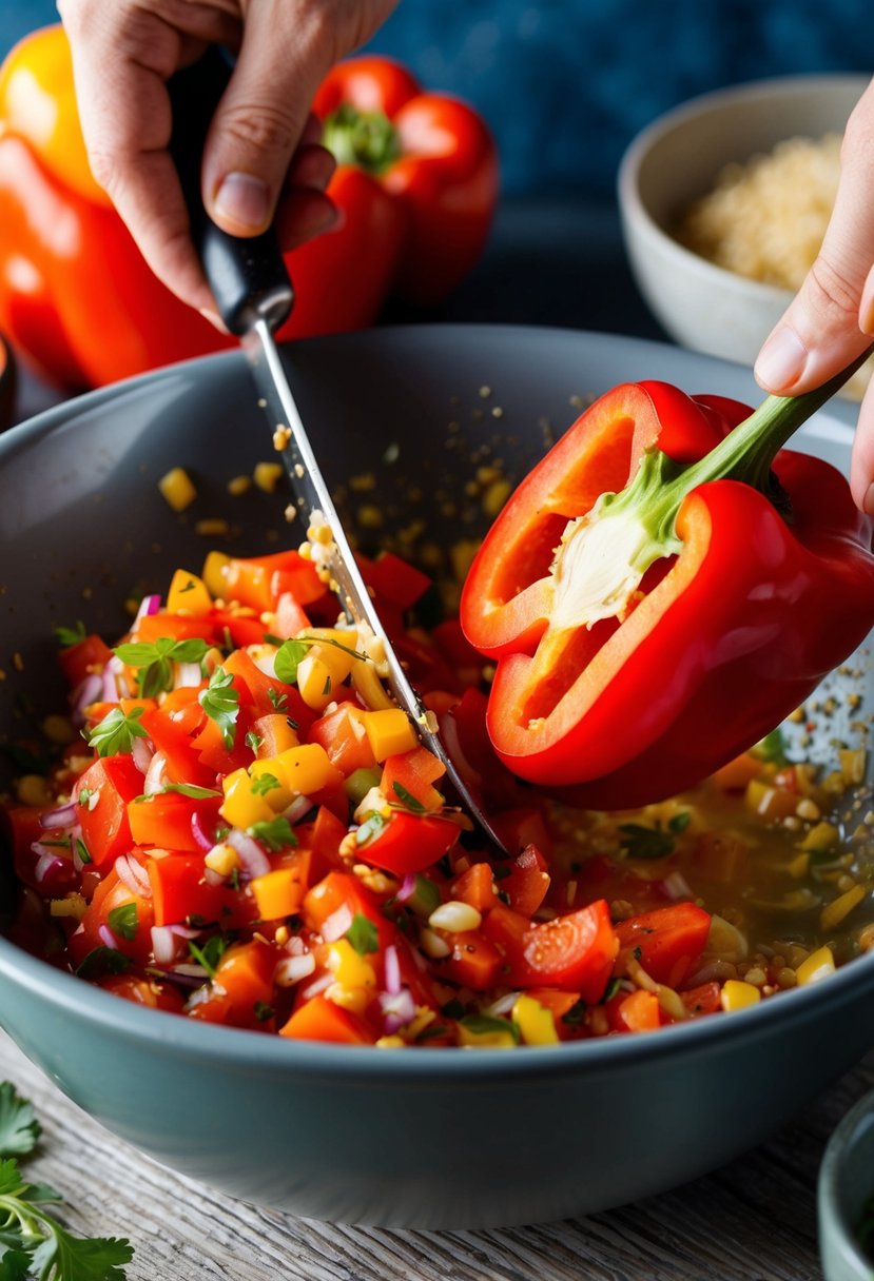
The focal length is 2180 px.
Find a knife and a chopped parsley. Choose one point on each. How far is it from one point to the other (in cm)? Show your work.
Knife: at (257, 320), depth ~ 59.9 cm
Chopped parsley: at (159, 659), depth ~ 56.0 cm
Difference in the image plane ~ 9.5 cm
Depth difference = 59.9 - 56.0 = 3.9 cm
Distance = sqrt(difference in the image plane**2 + depth difference**2) = sqrt(9.5**2 + 3.9**2) = 10.3 cm
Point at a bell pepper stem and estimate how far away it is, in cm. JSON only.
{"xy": [658, 504], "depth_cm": 52.3}
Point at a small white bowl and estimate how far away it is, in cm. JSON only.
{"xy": [691, 177], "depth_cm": 83.0}
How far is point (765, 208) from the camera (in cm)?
78.0
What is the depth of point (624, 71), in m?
0.910
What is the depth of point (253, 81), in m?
0.595
